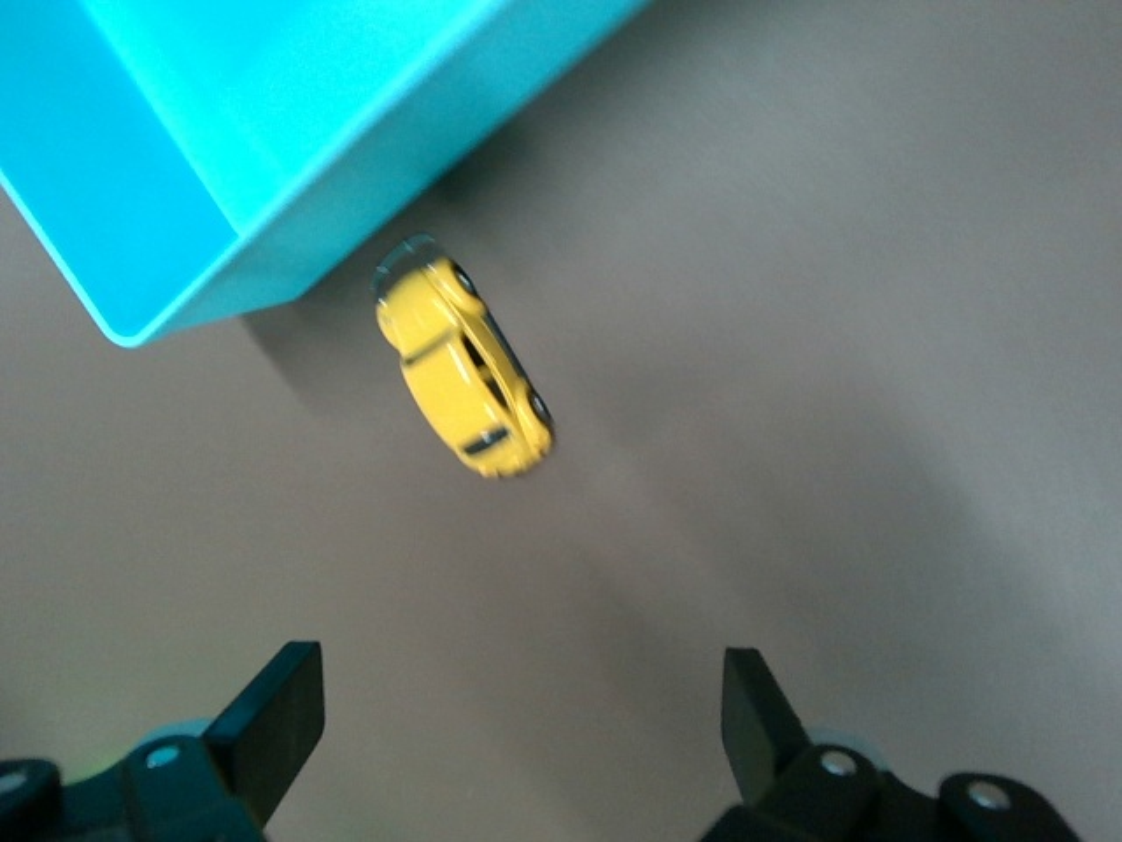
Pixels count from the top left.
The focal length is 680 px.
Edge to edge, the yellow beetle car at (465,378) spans 5 centimeters.
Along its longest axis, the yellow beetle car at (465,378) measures 13 centimeters.
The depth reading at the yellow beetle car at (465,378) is 31 centimeters.
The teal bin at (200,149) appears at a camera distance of 35 centimeters.
